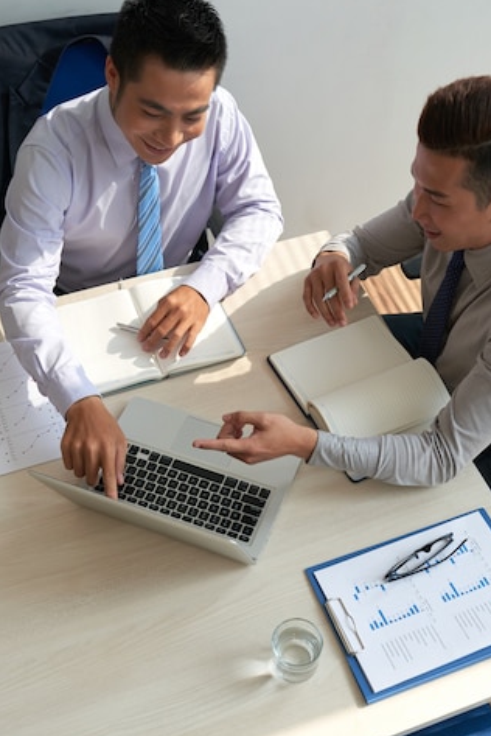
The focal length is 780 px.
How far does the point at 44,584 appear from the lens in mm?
1190

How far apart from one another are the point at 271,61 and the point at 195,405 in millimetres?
1139

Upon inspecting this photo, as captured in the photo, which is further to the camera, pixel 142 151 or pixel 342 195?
pixel 342 195

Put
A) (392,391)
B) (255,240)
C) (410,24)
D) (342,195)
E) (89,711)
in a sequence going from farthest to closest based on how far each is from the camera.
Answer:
(342,195), (410,24), (255,240), (392,391), (89,711)

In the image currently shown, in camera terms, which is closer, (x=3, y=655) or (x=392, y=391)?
(x=3, y=655)

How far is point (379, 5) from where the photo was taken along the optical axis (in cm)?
207

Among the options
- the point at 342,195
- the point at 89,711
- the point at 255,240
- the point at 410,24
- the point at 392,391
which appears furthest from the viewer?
the point at 342,195

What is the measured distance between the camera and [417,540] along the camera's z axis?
122 centimetres

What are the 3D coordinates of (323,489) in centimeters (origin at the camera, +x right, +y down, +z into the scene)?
(13, 20, 129)

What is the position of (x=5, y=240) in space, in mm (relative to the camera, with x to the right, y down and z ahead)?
(-472, -250, 1536)

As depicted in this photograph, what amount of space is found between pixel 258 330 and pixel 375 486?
0.40 meters

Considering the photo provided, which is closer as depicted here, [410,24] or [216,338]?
[216,338]

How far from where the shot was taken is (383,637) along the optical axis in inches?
44.1

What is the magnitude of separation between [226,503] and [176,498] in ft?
0.26

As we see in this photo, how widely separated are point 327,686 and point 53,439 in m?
0.61

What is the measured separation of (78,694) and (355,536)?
0.47 metres

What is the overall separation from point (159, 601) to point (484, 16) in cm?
188

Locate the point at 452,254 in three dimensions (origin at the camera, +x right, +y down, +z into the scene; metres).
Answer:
(0.40, -0.22, 1.49)

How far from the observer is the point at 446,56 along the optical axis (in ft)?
7.47

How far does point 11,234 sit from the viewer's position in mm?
1522

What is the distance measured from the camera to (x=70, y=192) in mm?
1588

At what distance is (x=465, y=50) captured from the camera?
7.48 feet

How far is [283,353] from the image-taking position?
145 centimetres
